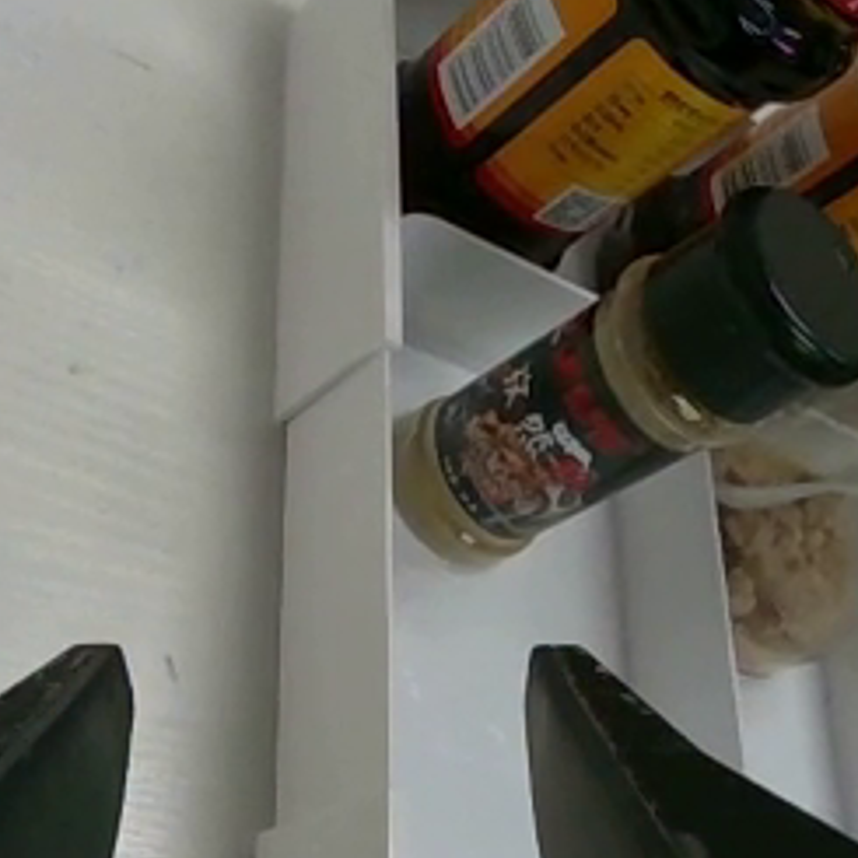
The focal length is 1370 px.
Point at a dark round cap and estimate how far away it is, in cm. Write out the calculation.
Pixel: (761, 320)
Edges: (722, 218), (793, 397)
Span in the image = √((793 − 722)² + (397 − 218)²) = 193 px
True span ≈ 3.4 cm
Depth = focal length × true span ÷ span in the image = 1370 × 3.4 ÷ 193 = 24.1 cm
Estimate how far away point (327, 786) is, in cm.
25.1
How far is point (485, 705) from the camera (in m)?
0.307
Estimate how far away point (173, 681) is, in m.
0.266
